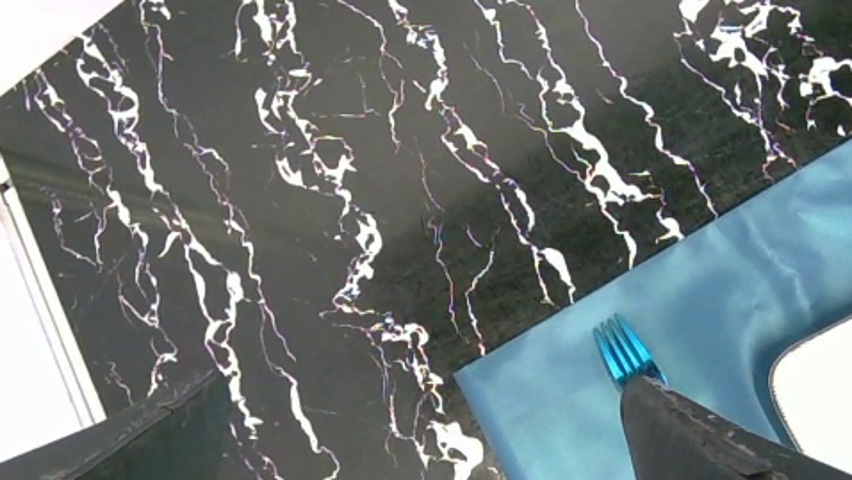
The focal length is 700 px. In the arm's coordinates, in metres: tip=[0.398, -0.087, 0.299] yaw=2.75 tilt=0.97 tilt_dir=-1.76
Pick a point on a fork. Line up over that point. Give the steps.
Fork: at (628, 359)
Where the gripper would land: (559, 371)
Gap right in the image ≈ 0.040 m
Gap up in the image ≈ 0.008 m
Image right, in the arm's axes = (cos(yaw), sin(yaw)) = (cos(2.75), sin(2.75)) = (-0.924, 0.382)
Image up, in the arm's axes = (-sin(yaw), cos(yaw)) = (-0.382, -0.924)
Move = gap right * image right + gap up * image up = 0.040 * (-0.924, 0.382) + 0.008 * (-0.382, -0.924) = (-0.040, 0.008) m
New position = tip + move = (0.398, -0.087) + (-0.040, 0.008) = (0.358, -0.079) m
Distance to move = sqrt((-0.040)^2 + 0.008^2) = 0.041 m
Lined up to begin with (within 0.02 m)? 0.041 >= 0.02, so no
